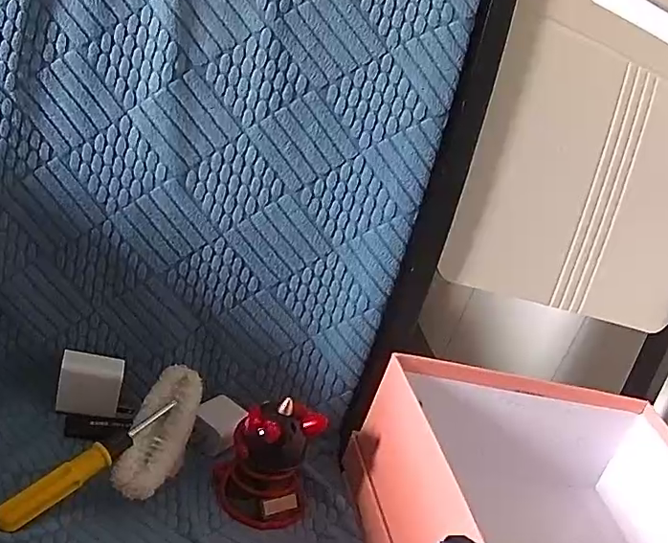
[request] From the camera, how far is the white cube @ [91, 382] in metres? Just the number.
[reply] 0.553
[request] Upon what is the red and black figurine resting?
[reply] The blue textured fabric
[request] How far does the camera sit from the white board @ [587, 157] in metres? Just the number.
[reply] 0.602
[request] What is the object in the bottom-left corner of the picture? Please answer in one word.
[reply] Screwdriver
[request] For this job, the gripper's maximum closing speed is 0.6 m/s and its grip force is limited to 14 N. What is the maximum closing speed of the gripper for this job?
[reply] 0.6 m/s
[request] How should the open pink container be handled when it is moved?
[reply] Grip one of its walls gently so that the sides are not crushed or bent.
